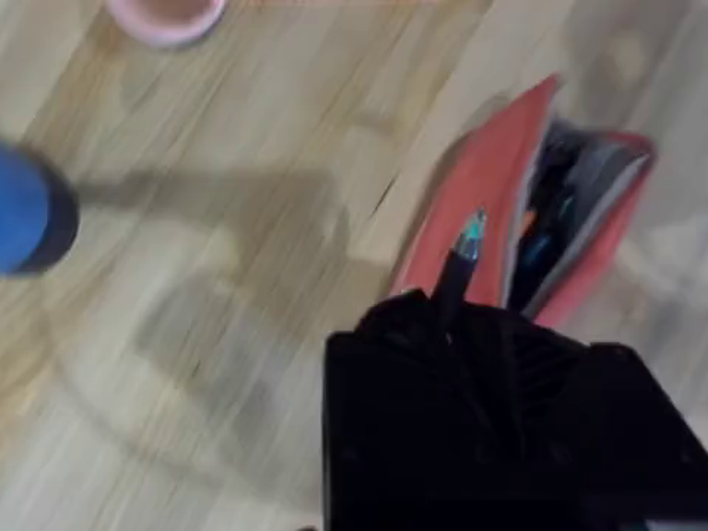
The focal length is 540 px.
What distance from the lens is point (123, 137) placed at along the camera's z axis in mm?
352

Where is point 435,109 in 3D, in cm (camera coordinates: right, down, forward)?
(5.9, -11.3, 39.8)

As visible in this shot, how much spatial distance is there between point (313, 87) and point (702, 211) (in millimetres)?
320

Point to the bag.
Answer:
(474, 207)

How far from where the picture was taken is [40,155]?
13.44 inches

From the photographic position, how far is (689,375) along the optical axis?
441 millimetres

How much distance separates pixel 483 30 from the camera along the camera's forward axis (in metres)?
0.405

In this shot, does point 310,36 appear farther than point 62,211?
Yes

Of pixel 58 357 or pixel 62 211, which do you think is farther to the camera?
pixel 58 357

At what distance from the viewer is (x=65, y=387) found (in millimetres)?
342

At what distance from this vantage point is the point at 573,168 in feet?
1.221

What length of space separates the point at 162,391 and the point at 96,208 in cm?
13.1

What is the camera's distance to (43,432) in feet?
1.110

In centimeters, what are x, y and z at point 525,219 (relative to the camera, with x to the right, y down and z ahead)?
(11.5, -3.1, 37.1)

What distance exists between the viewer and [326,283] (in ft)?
1.249

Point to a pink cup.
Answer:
[165, 15]

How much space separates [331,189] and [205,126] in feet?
0.318

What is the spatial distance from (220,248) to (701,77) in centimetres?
39.5
